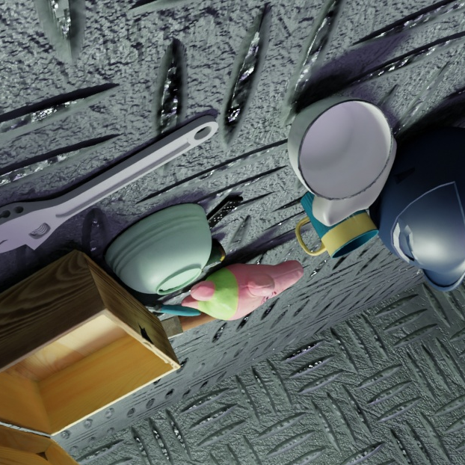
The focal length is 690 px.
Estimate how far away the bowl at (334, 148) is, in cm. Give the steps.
Opposite edges: (287, 144), (392, 144)
Real size ≈ 11.8 cm
Size in the image = 392 − 287 = 105 px
Depth = focal length × real size / size in the image = 690 × 11.8 / 105 = 77.5 cm
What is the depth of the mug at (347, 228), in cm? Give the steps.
Opposite edges: (295, 230), (378, 230)
Real size ≈ 13.1 cm
Size in the image = 378 − 295 = 83 px
Depth = focal length × real size / size in the image = 690 × 13.1 / 83 = 108.9 cm
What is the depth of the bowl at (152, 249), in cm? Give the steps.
Opposite edges: (106, 249), (212, 249)
Real size ≈ 14.1 cm
Size in the image = 212 − 106 = 106 px
Depth = focal length × real size / size in the image = 690 × 14.1 / 106 = 91.8 cm
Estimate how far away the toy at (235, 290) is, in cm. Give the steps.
Opposite edges: (181, 304), (303, 269)
Real size ≈ 23.3 cm
Size in the image = √((303 − 181)² + (304 − 269)²) = 127 px
Depth = focal length × real size / size in the image = 690 × 23.3 / 127 = 126.6 cm
